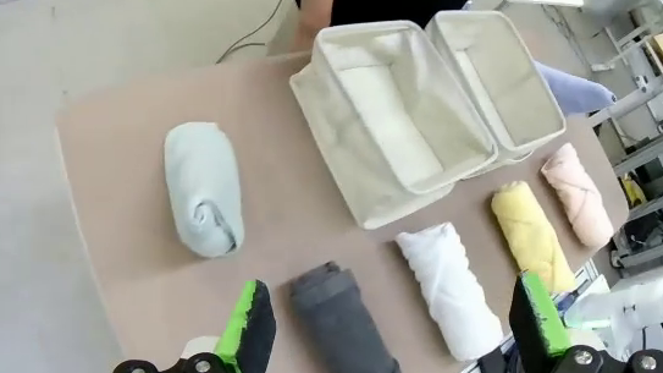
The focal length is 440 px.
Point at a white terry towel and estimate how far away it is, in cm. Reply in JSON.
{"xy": [435, 252], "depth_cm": 63.0}
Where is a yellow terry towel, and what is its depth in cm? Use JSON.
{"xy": [530, 234], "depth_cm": 75.6}
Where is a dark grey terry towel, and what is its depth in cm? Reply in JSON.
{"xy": [331, 311], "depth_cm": 52.8}
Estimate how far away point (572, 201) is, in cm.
88.2
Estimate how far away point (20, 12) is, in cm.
126.5
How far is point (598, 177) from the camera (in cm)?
106.9
